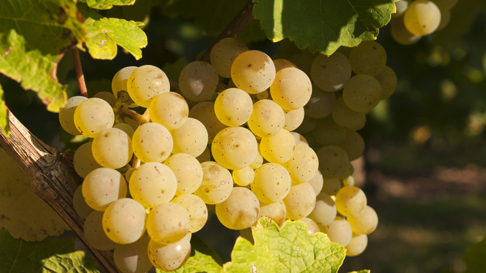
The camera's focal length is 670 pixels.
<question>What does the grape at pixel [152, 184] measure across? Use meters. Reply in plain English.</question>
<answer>The grape at pixel [152, 184] measures 0.014 m across.</answer>
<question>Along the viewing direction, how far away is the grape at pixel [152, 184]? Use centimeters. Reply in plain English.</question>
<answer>The distance from the camera to the grape at pixel [152, 184] is 19.5 cm.</answer>
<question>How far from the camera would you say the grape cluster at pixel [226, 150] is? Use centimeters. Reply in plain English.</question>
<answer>Relative to the camera, the grape cluster at pixel [226, 150] sits at a depth of 21.5 cm.</answer>
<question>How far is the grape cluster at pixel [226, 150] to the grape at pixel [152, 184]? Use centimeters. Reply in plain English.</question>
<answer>Straight-line distance, the grape cluster at pixel [226, 150] to the grape at pixel [152, 184]: 3.0 cm.</answer>
